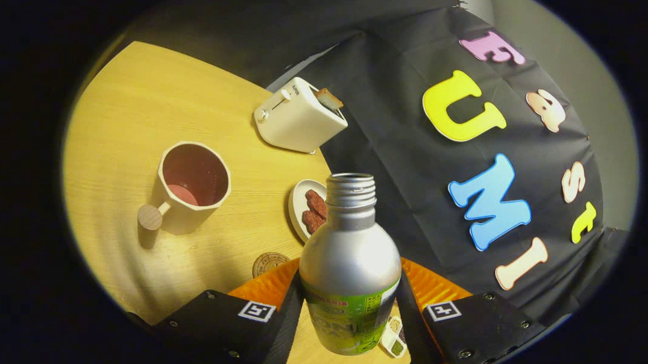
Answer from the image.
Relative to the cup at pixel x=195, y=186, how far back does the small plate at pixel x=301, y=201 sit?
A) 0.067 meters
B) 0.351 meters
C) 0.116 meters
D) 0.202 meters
D
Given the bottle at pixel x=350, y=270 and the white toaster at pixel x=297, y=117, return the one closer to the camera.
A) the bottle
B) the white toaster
A
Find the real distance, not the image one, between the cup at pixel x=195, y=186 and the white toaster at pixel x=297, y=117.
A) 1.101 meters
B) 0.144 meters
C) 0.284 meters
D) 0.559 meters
C
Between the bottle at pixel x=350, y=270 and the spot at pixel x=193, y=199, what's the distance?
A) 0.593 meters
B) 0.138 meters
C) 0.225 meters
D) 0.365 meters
C
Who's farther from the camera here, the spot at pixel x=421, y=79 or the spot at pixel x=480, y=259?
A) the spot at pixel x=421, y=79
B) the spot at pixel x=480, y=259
A
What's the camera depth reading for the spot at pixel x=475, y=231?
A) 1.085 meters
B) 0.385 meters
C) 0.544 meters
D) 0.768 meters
C
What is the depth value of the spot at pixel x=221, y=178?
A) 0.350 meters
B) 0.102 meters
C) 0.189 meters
C
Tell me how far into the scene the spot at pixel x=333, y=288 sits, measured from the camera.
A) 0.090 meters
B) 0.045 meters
A
